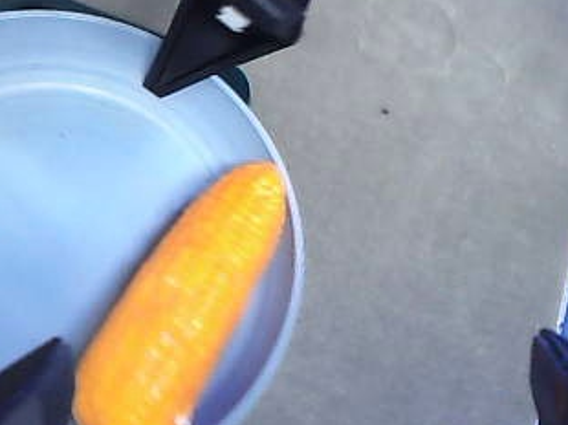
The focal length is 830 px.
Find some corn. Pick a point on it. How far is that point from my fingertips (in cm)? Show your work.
Where the fingertips would meet: at (311, 356), depth ≈ 12.3 cm
Corn: at (147, 367), depth ≈ 33.3 cm
Ahead = object depth - fingertip depth = 33.3 - 12.3 = 21.0 cm
Right of the fingertips ≈ -6.4 cm
Down from the fingertips ≈ 5.5 cm
Distance = √(ahead² + right² + down²) = √(21.0² + (-6.4)² + 5.5²) = 22.6 cm
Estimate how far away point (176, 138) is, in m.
0.417
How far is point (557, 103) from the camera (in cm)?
52.7
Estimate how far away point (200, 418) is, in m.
0.357
